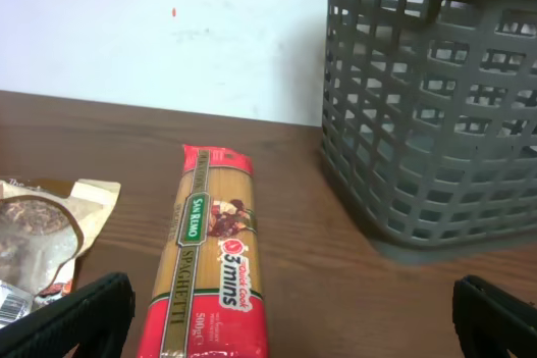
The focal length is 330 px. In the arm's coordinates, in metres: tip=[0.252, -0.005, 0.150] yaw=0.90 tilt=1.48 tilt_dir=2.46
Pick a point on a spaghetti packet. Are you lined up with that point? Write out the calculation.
Spaghetti packet: at (205, 320)
Where the gripper would land if lowered straight down: below the picture
Offset right in the picture ≈ -0.044 m
Offset up in the picture ≈ 0.079 m
Picture right, in the arm's axes = (cos(yaw), sin(yaw)) = (cos(0.90), sin(0.90)) = (0.622, 0.783)
Picture up, in the arm's axes = (-sin(yaw), cos(yaw)) = (-0.783, 0.622)
Move = offset right × picture right + offset up × picture up = -0.044 × (0.622, 0.783) + 0.079 × (-0.783, 0.622) = (-0.089, 0.015) m
Target = tip + move = (0.252, -0.005) + (-0.089, 0.015) = (0.163, 0.010) m
Length of the move = √((-0.089)² + 0.015²) = 0.090 m
Lined up (within 0.02 m)? 0.090 ≥ 0.02, so no
